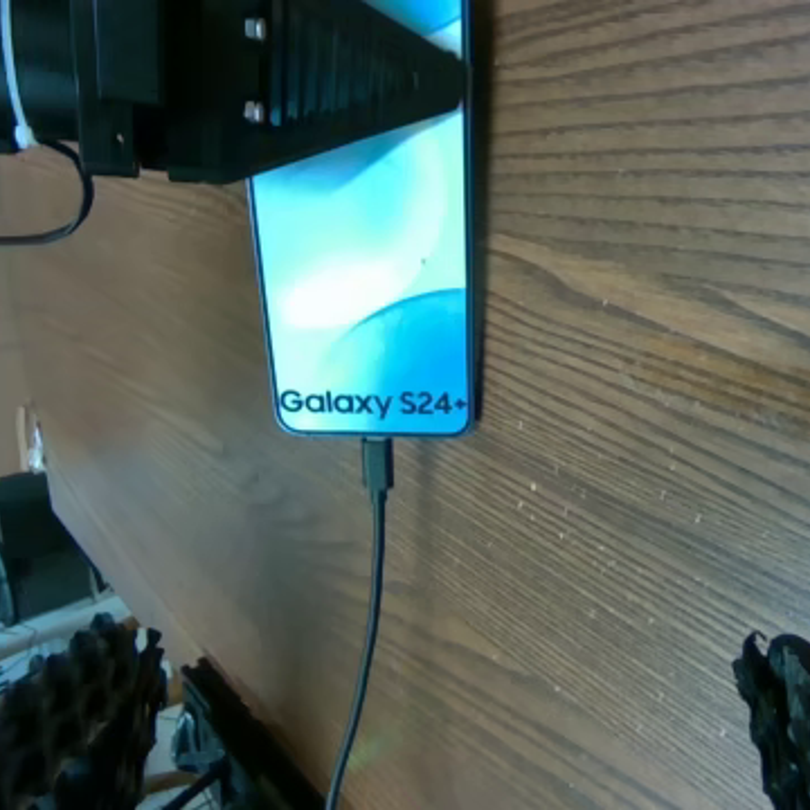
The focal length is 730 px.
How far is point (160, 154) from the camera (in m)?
0.197
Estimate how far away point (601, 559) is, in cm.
24.8
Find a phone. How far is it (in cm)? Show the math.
Pixel: (363, 210)
Edges: (259, 273), (470, 268)
Apparent size = √((470 − 259)² + (273 − 268)²) = 211 px
Physical size ≈ 7.2 cm
Depth = focal length × physical size / apparent size = 730 × 7.2 / 211 = 24.9 cm
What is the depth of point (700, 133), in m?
0.191
